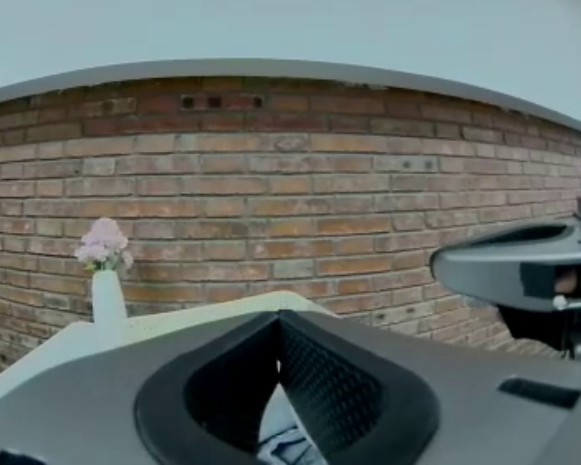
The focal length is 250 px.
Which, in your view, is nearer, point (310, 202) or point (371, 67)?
point (371, 67)

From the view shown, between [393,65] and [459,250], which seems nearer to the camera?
[459,250]

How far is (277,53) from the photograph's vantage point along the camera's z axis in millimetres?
468

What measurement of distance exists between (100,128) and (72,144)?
106mm

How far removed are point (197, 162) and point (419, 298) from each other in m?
0.79

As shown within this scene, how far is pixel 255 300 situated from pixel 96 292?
0.35 metres

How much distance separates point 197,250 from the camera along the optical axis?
25.21 inches

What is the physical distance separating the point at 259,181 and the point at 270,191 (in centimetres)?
4.1

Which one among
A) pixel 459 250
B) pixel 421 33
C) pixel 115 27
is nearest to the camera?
pixel 459 250

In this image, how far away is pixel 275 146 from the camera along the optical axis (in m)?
0.64

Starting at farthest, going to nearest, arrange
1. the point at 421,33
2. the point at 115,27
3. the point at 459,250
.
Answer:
1. the point at 421,33
2. the point at 115,27
3. the point at 459,250

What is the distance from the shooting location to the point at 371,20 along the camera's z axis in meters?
0.49

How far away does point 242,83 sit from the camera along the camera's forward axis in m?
0.60

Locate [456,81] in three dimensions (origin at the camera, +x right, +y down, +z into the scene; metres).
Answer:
(0.473, -0.405, 0.550)

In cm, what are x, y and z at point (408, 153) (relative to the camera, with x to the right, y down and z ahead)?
(36.2, -23.4, 69.6)

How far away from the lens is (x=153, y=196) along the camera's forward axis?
0.60 metres

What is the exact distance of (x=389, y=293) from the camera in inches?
29.18

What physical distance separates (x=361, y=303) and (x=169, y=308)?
1.804 ft

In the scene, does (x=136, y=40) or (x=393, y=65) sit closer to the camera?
(x=136, y=40)

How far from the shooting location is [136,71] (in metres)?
0.47

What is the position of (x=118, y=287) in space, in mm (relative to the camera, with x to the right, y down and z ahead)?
(-387, 135, 496)

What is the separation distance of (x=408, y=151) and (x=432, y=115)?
0.17 metres

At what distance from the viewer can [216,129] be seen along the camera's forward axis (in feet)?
1.98
